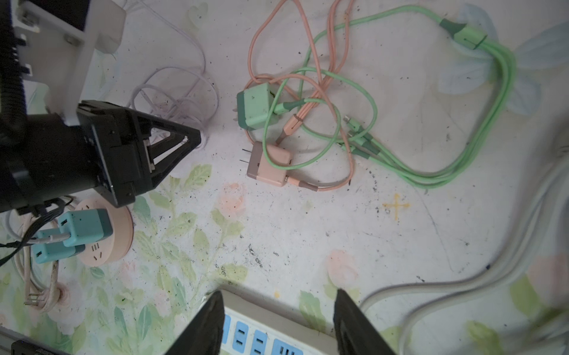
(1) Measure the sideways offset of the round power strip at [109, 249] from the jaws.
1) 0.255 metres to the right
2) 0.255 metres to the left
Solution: 2) 0.255 metres to the left
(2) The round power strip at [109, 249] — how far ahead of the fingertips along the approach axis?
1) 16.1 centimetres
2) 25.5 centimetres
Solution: 1) 16.1 centimetres
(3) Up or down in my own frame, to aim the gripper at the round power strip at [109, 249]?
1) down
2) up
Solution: 1) down
